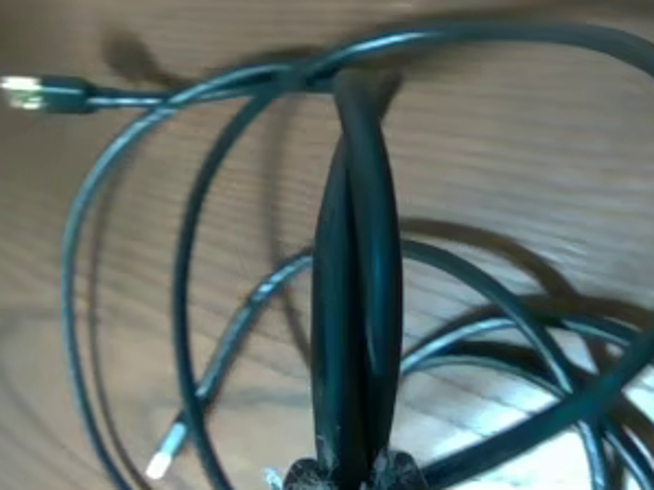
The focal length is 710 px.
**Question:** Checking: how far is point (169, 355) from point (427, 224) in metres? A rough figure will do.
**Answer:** 0.13m

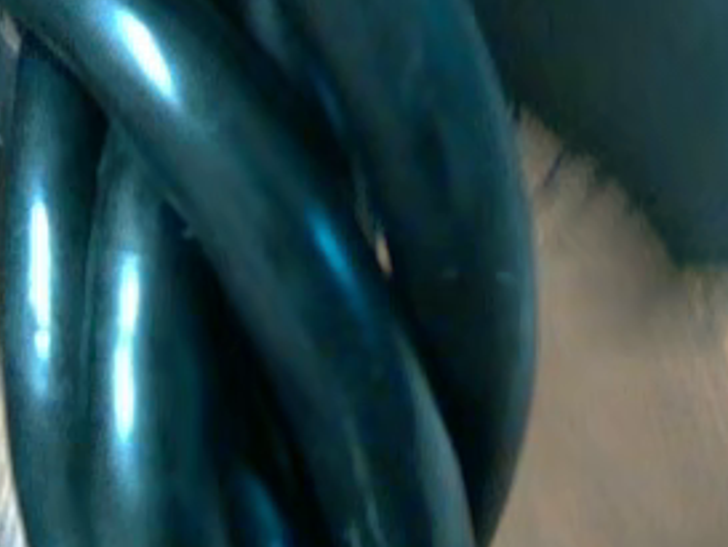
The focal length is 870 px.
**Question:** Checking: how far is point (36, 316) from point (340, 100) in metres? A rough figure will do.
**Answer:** 0.03m

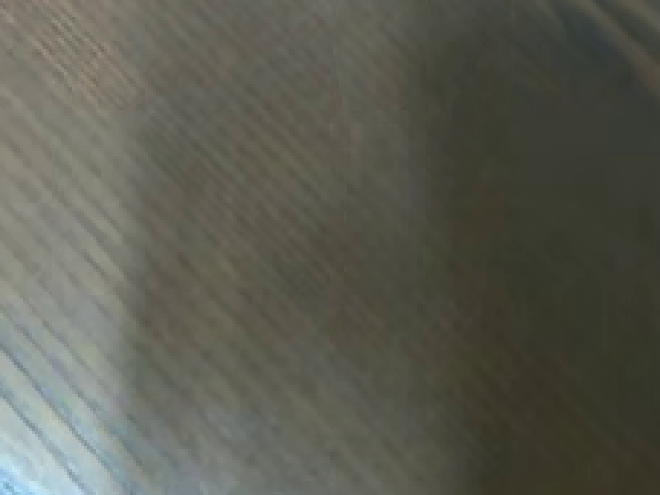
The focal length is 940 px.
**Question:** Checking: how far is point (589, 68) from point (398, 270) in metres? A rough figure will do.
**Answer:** 0.08m

